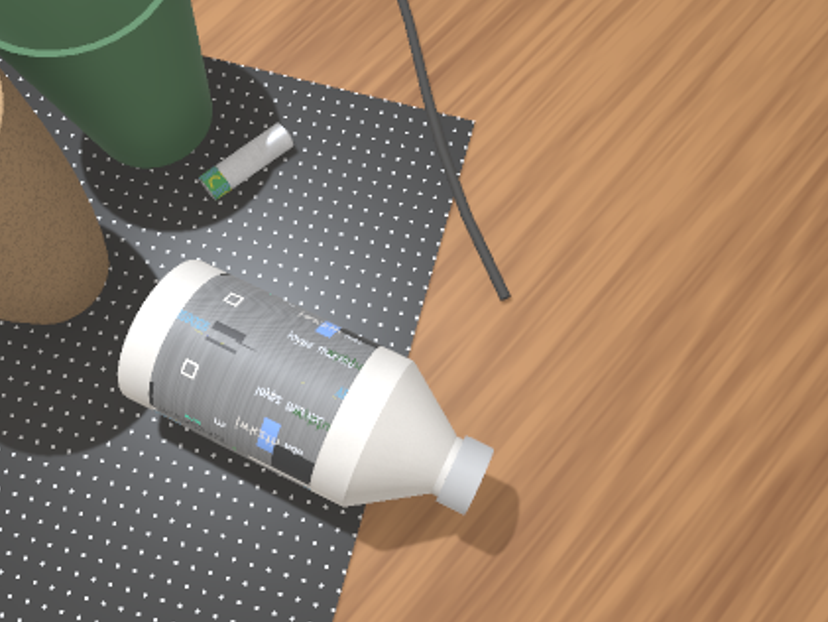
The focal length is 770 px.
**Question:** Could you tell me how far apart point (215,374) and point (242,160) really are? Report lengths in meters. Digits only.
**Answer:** 0.134

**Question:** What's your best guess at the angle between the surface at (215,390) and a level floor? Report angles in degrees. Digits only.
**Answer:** 30

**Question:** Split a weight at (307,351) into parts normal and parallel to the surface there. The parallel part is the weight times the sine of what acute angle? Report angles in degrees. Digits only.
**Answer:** 23

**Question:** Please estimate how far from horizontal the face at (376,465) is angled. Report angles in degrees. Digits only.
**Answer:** 45

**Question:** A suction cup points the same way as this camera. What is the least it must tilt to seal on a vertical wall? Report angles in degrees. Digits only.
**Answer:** 72

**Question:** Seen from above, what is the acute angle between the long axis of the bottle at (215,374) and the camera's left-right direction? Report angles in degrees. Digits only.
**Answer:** 26

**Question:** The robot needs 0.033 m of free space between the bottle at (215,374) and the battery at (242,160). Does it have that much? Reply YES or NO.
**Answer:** YES

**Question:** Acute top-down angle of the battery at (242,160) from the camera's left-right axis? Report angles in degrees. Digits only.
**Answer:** 40

